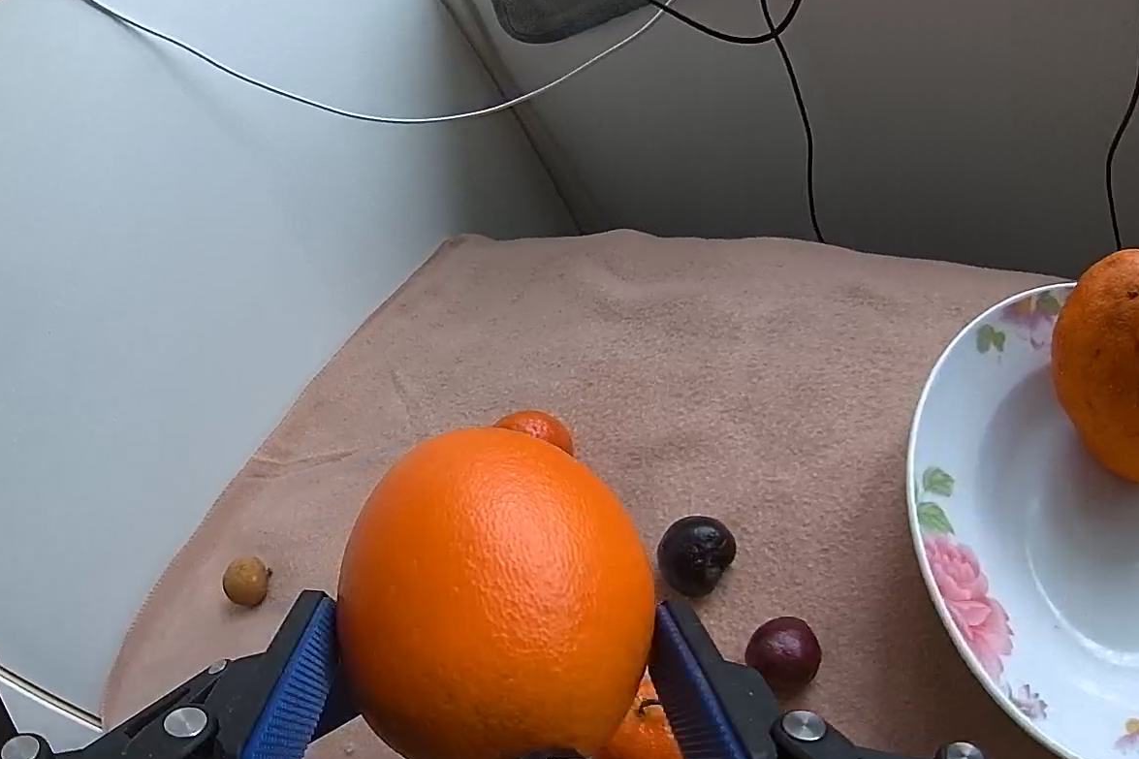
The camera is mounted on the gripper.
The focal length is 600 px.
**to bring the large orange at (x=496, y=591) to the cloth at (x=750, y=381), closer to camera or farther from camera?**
farther

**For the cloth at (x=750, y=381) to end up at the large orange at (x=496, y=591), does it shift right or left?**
left

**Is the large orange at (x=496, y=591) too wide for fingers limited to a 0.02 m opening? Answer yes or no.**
yes

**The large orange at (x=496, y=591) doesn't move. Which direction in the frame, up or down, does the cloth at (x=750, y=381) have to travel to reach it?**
down

